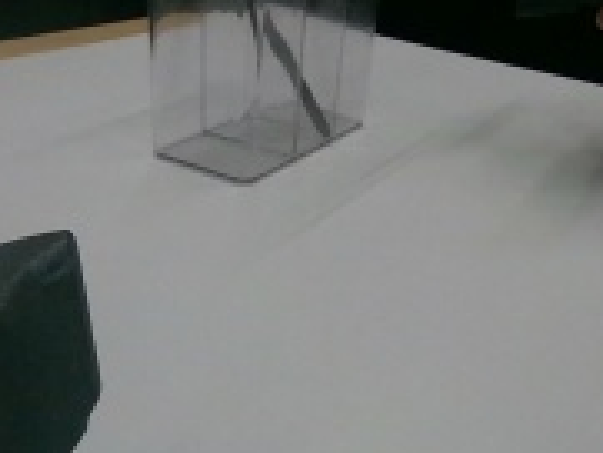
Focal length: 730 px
(1) how far away is the organizer near x=261, y=51 from the camera in this shot
Solution: 349 mm
(2) Is the gap between the camera and the point at x=294, y=138 smaller than 700 mm? (yes/no)
Solution: yes
